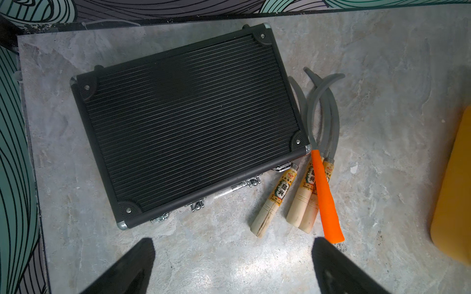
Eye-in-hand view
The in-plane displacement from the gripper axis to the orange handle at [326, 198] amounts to 159mm right and 107mm down.
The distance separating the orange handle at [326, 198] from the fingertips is 244mm.
